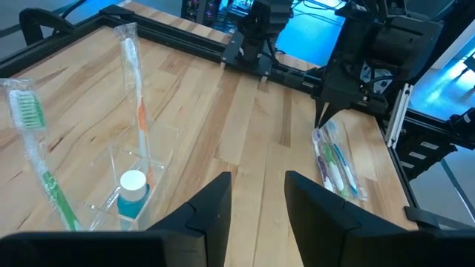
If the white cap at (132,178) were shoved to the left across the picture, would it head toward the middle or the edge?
the edge
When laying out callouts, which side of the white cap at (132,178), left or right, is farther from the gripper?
left
